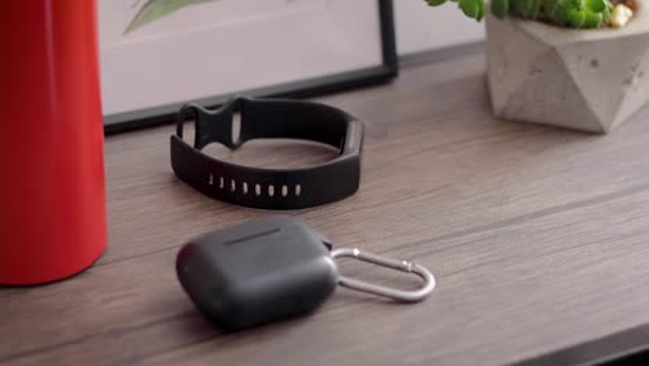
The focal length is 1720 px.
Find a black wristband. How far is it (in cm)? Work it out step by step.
Pixel: (269, 128)
Endpoints: (171, 150), (359, 157)
Apparent size = √((359 - 171)² + (157 - 150)²) = 188 px
Real size ≈ 6.8 cm
Distance from the camera = focal length × real size / apparent size = 1720 × 6.8 / 188 = 62.2 cm
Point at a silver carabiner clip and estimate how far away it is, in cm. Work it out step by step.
Pixel: (391, 265)
Endpoints: (332, 257), (433, 289)
Apparent size = √((433 - 332)² + (289 - 257)²) = 106 px
Real size ≈ 3.4 cm
Distance from the camera = focal length × real size / apparent size = 1720 × 3.4 / 106 = 55.2 cm
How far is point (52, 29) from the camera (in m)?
0.52
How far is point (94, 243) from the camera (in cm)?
56.8
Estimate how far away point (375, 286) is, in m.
0.55
